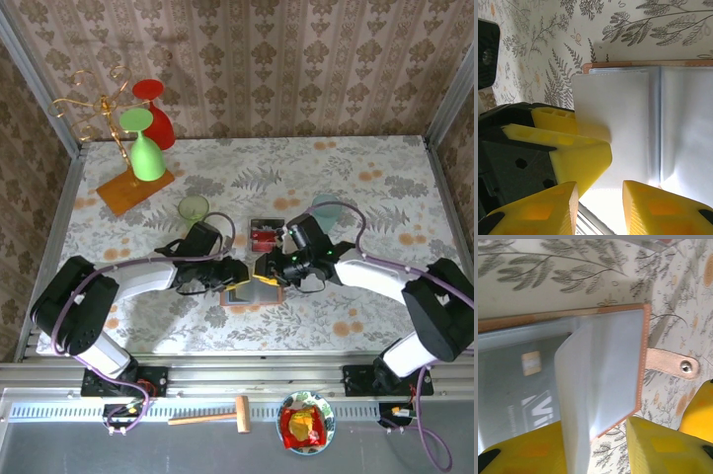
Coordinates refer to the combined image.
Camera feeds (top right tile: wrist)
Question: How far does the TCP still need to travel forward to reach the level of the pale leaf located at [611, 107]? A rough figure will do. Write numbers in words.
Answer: two inches

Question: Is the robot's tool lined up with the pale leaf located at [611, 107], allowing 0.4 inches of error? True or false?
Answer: false

